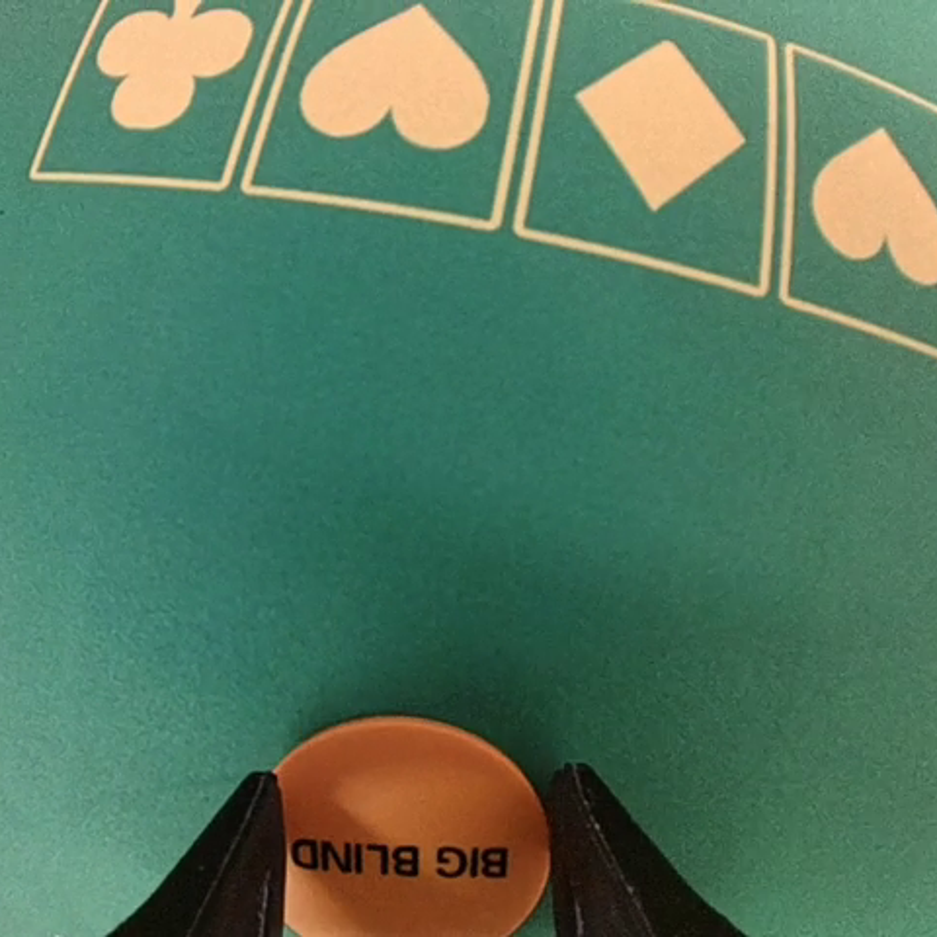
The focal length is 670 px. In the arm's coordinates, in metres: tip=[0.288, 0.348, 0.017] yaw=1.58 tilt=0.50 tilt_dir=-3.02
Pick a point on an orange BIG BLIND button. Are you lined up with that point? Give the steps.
Orange BIG BLIND button: pixel (416, 828)
Going straight down, the gripper lands at: (419, 804)
Offset right in the picture ≈ 0.000 m
Offset up in the picture ≈ -0.002 m
Picture right, in the arm's axes = (cos(yaw), sin(yaw)) = (cos(1.58), sin(1.58)) = (-0.009, 1.000)
Picture up, in the arm's axes = (-sin(yaw), cos(yaw)) = (-1.000, -0.009)
Move = offset right · picture right + offset up · picture up = 0.000 · (-0.009, 1.000) + (-0.002) · (-1.000, -0.009) = (0.002, 0.000) m
New position = tip + move = (0.288, 0.348) + (0.002, 0.000) = (0.290, 0.348) m
Distance to move = √(0.002² + 0.000²) = 0.002 m
Lined up (within 0.02 m)? 0.002 < 0.02, so yes
